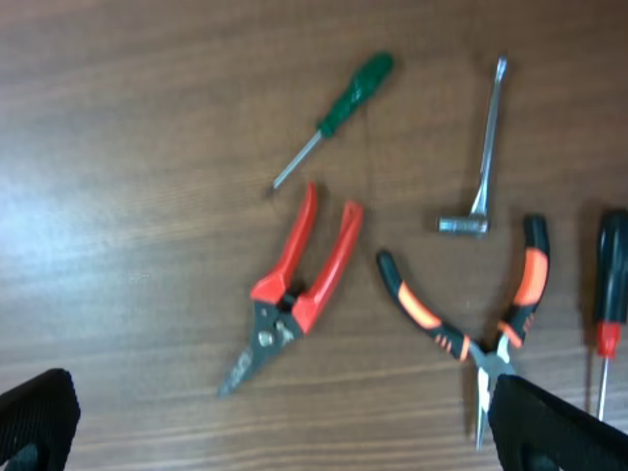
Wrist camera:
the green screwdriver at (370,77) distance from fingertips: 10 inches.
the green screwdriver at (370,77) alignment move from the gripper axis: 2 inches to the right and 2 inches up.
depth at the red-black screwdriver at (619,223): 11 inches.
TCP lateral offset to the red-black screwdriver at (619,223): 9 inches to the right.
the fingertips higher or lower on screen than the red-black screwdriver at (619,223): Lower.
